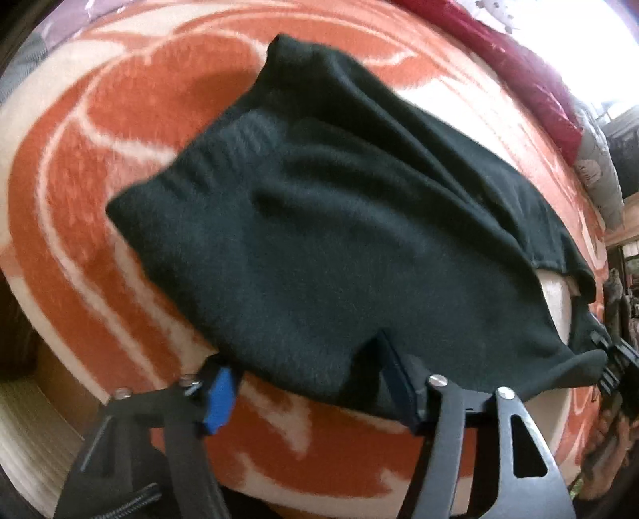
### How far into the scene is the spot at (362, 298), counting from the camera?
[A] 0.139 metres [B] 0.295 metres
A

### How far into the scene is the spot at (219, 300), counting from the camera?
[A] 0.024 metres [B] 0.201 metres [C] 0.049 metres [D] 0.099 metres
D

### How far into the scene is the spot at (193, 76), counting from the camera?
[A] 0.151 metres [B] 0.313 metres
A

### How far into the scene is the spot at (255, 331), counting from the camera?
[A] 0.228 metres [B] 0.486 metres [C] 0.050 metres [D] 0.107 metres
D

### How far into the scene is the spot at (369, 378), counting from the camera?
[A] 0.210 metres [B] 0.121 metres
B

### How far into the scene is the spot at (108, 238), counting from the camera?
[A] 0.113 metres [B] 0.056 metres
A

